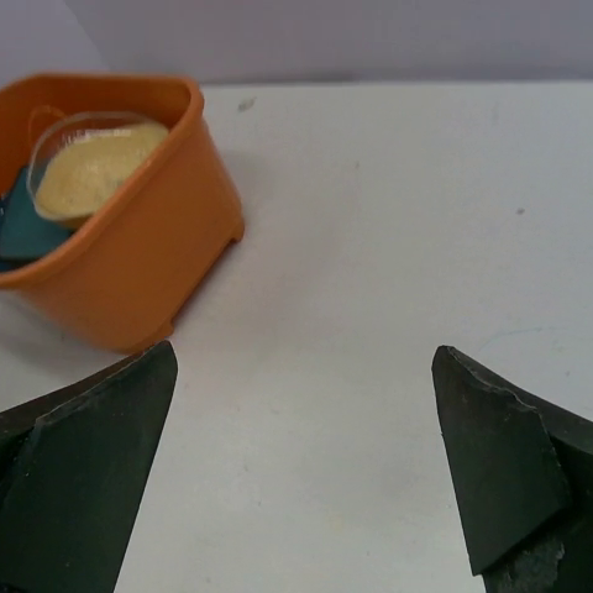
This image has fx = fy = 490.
Can you tell me the distance from the gripper's fingers to the plastic bin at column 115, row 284? Answer: about 334 mm
